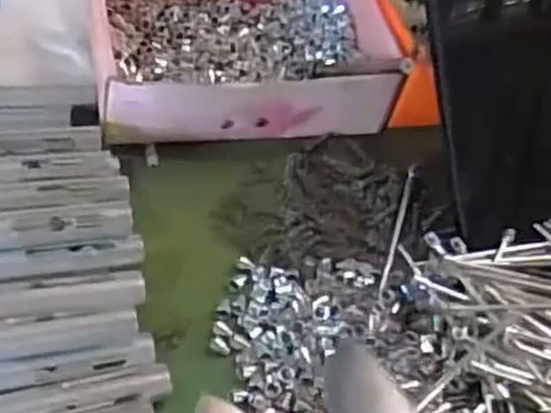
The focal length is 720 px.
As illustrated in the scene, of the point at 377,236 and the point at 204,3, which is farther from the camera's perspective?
the point at 204,3

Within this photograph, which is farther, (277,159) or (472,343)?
(277,159)

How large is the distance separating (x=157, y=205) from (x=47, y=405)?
0.13 m

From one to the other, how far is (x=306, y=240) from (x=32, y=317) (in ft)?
0.50

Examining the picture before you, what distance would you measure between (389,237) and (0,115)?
0.23 metres

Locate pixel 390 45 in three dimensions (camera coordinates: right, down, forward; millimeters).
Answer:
(67, -96, 441)

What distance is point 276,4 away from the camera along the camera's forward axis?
501 mm

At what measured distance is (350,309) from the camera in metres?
0.38

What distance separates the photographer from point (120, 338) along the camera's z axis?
33.7 cm

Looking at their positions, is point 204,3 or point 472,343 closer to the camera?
point 472,343

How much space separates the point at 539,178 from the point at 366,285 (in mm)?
134

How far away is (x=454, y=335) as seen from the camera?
373 millimetres

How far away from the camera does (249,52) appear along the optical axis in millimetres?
465

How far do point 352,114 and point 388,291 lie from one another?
11.4cm

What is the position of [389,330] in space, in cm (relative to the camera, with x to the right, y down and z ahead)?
(5.6, 6.2, 37.5)

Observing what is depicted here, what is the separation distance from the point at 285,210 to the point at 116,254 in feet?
0.35

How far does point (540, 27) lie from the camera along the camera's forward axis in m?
0.44

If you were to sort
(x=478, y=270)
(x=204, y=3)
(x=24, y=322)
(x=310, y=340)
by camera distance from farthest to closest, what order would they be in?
(x=204, y=3) > (x=478, y=270) > (x=310, y=340) > (x=24, y=322)

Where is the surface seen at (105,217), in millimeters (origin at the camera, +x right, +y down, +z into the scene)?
(-83, 6, 348)

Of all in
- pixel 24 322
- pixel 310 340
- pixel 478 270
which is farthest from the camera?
pixel 478 270

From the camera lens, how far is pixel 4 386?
320 mm

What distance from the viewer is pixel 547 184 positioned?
445mm

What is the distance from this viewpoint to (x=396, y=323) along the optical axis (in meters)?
0.38
